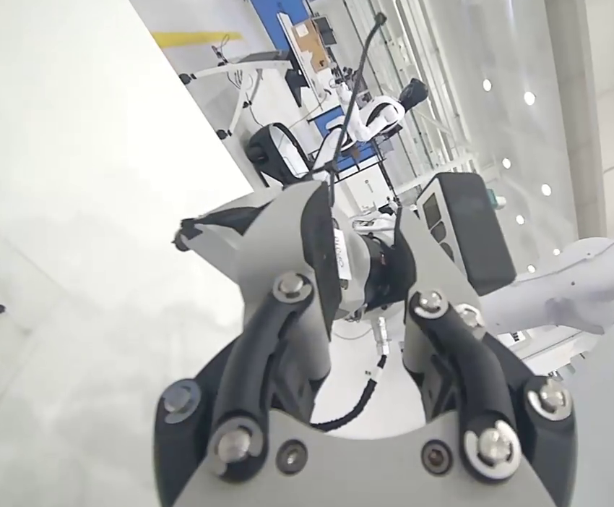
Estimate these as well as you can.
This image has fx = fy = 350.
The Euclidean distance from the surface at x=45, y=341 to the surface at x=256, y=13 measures 5.67 metres.
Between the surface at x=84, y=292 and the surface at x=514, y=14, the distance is 5.72 metres.
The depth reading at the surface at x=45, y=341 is 0.26 metres.
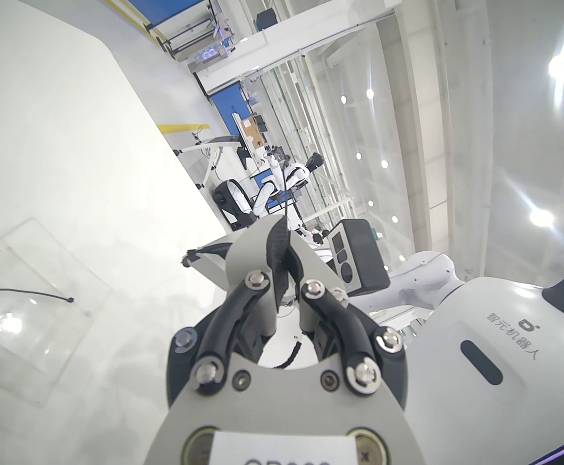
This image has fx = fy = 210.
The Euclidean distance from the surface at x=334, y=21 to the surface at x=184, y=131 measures 3.52 metres.
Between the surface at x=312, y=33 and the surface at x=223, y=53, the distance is 1.80 metres.
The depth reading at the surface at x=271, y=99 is 5.49 metres.
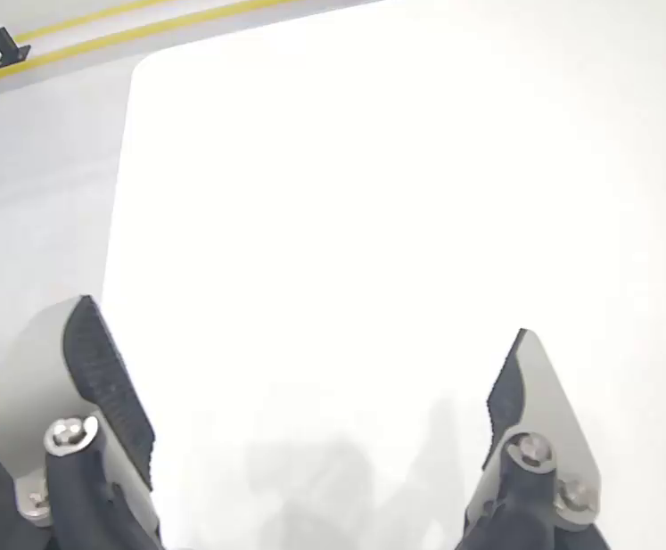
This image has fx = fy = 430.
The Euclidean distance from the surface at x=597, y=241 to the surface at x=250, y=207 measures 0.19 metres.
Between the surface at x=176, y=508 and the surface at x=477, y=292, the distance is 0.17 metres.
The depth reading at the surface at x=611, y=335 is 0.20 metres.
